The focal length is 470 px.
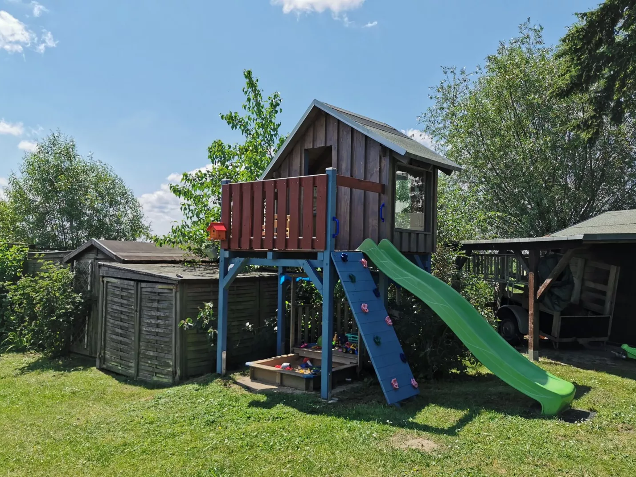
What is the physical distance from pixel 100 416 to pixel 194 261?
18.4 ft

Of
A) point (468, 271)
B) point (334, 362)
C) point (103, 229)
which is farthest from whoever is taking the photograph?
point (103, 229)

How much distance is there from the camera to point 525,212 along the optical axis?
19480mm

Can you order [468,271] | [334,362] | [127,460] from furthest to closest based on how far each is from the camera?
1. [468,271]
2. [334,362]
3. [127,460]

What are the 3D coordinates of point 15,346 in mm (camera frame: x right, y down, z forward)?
(-7601, 2713, 11918)

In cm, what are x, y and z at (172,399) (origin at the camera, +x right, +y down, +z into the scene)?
(-213, 236, 696)

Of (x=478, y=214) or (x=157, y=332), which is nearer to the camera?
(x=157, y=332)

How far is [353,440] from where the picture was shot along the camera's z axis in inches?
196

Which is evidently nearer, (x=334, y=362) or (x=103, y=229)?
(x=334, y=362)

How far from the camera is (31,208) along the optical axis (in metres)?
22.5

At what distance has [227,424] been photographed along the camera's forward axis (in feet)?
18.8

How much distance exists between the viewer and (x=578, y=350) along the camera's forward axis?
1039 centimetres

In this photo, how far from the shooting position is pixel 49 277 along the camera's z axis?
36.7ft

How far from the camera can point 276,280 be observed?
10.1 metres

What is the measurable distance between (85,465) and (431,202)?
6.98 metres

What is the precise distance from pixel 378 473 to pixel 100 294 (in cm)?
769

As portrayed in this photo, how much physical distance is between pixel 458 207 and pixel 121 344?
33.3 ft

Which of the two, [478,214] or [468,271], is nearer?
[468,271]

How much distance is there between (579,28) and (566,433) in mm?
11608

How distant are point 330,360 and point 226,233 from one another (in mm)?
3024

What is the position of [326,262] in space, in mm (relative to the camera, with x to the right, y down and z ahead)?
(123, 344, 6867)

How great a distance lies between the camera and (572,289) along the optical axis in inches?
422

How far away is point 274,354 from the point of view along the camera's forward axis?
9.83 metres
